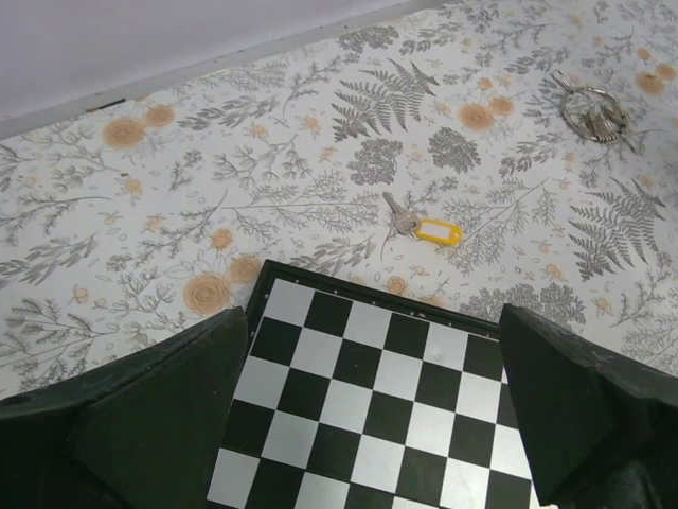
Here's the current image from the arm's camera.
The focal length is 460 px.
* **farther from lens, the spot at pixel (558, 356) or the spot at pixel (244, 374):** The spot at pixel (244, 374)
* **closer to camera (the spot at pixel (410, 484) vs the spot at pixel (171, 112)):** The spot at pixel (410, 484)
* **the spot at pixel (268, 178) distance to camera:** 47.8 cm
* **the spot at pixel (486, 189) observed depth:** 48.7 cm
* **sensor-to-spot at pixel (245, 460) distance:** 34.9 cm
